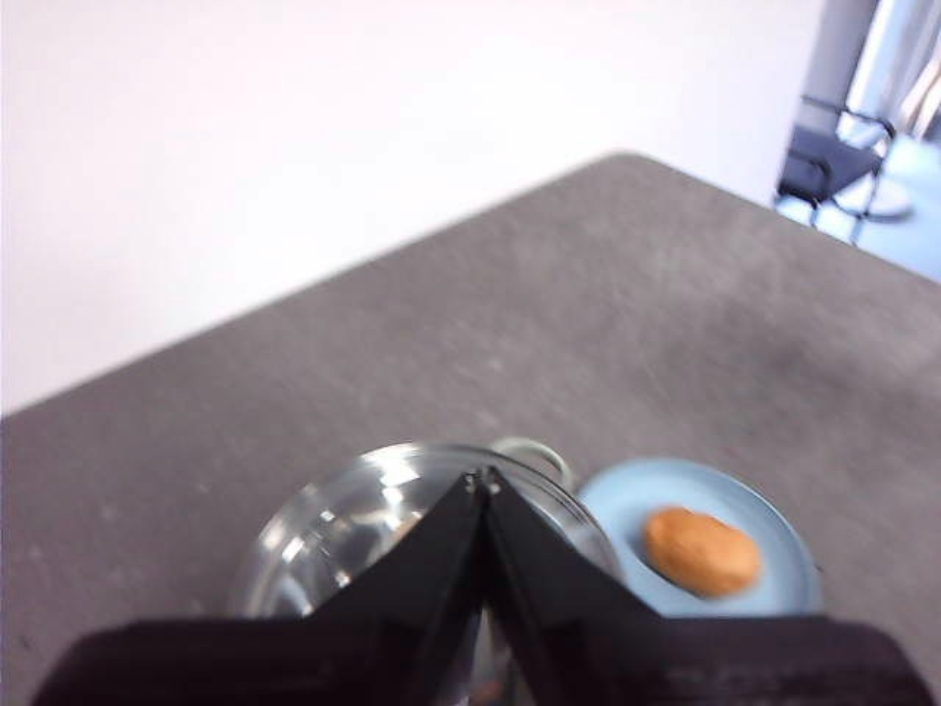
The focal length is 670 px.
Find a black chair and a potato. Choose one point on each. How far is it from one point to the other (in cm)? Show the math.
Black chair: at (829, 147), depth: about 201.5 cm
Potato: at (702, 550), depth: about 52.8 cm
Difference across the image: about 116.7 cm
Depth difference = 201.5 - 52.8 = 148.7 cm
Distance = sqrt(difference across the image^2 + depth difference^2) = sqrt(116.7^2 + 148.7^2) = 189.0 cm
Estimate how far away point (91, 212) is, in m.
0.687
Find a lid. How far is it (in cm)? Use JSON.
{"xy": [344, 530], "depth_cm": 47.9}
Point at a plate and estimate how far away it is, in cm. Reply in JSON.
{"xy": [757, 508], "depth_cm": 60.3}
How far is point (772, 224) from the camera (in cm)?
101.0
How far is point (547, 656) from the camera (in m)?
0.070
